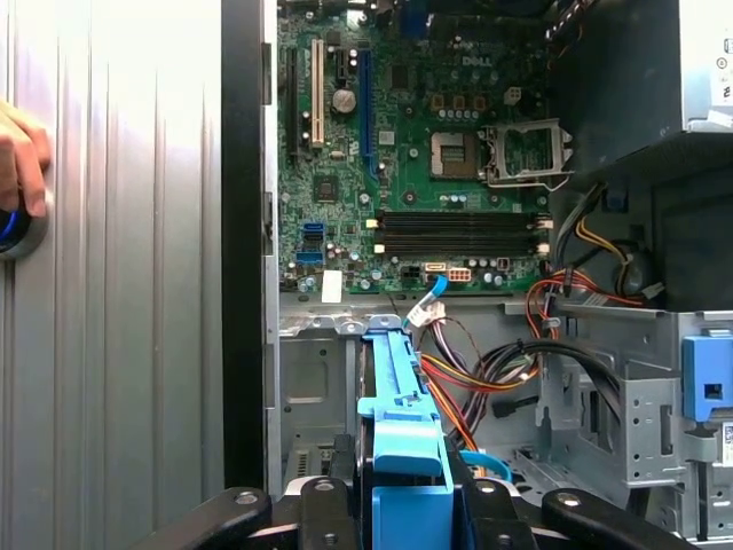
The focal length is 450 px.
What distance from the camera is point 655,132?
28.1 cm

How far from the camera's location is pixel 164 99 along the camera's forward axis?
1.255 feet

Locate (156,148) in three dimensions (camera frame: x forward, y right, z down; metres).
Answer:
(0.382, -0.178, -0.113)

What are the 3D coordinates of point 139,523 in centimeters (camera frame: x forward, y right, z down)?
(37.7, -19.1, 20.3)

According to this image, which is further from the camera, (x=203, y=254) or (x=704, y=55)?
(x=203, y=254)

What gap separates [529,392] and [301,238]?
0.24 meters

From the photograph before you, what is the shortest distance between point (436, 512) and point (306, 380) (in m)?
0.29

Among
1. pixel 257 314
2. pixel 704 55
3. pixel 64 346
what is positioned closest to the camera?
pixel 257 314

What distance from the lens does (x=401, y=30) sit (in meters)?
0.39

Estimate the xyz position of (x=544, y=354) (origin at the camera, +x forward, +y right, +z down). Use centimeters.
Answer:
(35.3, 13.9, 5.7)

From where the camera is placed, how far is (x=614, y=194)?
1.361ft

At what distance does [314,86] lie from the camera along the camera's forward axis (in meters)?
0.37

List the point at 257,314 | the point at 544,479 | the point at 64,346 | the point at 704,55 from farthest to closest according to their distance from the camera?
the point at 64,346 → the point at 544,479 → the point at 704,55 → the point at 257,314

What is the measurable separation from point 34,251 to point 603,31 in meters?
0.48

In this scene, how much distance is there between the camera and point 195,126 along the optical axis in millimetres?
385

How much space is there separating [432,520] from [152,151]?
375mm

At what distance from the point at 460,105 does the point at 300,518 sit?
0.36m

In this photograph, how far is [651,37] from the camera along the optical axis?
0.931 ft

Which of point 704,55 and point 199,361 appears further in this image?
point 199,361

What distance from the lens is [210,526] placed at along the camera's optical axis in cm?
9.3

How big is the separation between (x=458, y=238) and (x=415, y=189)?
2.20 inches

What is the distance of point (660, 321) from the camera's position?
0.883ft

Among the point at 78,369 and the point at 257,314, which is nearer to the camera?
the point at 257,314
